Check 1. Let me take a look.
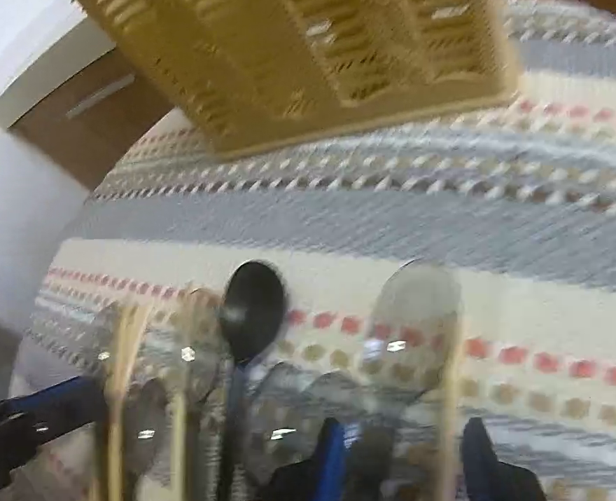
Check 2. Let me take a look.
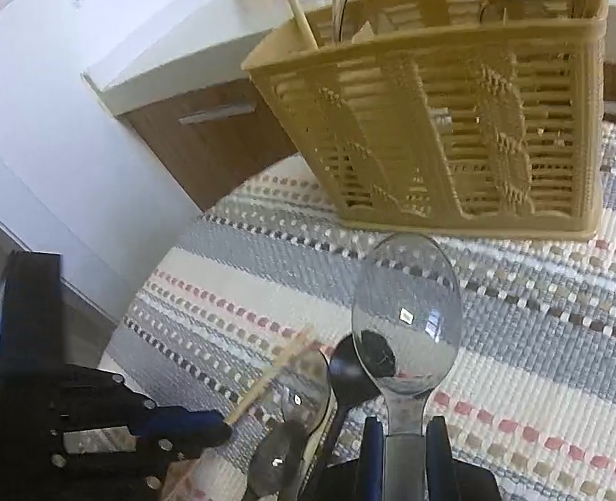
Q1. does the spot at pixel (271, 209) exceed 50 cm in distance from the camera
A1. nope

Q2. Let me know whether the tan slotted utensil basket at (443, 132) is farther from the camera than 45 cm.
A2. nope

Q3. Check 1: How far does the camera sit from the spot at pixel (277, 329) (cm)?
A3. 17.6

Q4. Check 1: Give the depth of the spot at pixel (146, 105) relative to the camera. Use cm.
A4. 47.6

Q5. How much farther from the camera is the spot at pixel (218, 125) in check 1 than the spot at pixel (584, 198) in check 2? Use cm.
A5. 4.6

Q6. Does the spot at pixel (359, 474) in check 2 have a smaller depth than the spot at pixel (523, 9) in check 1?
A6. yep

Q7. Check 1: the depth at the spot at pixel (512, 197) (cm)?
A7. 16.6

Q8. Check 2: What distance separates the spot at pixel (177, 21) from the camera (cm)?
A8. 69.0

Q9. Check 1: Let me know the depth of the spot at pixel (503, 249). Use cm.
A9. 15.6

